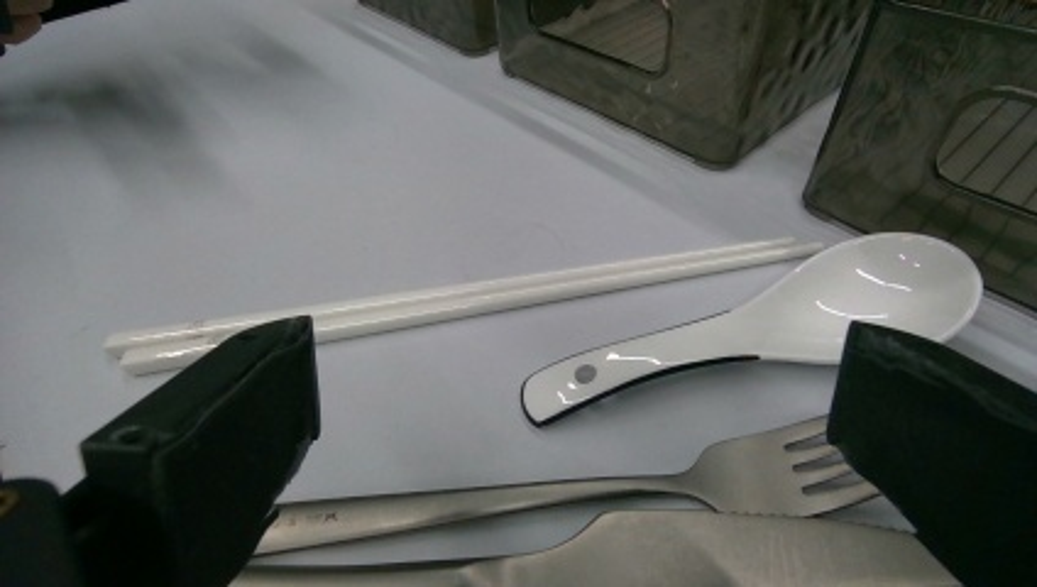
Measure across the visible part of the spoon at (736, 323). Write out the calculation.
True span ≈ 12.3 cm
Opposite edges: (563, 359), (978, 273)
Span in pixels = sqrt((978 - 563)^2 + (359 - 273)^2) = 424 px
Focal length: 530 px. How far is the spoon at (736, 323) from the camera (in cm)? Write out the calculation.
Distance = focal length * true span / span in pixels = 530 * 12.3 / 424 = 15.4 cm
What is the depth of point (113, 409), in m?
0.179
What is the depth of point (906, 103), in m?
0.159
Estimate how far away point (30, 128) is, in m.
0.316
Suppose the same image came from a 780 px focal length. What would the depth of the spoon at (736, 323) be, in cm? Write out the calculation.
Distance = focal length * true span / span in pixels = 780 * 12.3 / 424 = 22.6 cm
